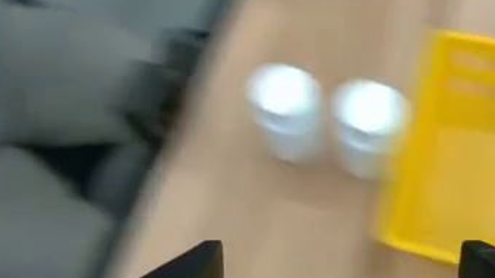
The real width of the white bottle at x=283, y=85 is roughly 43 mm.
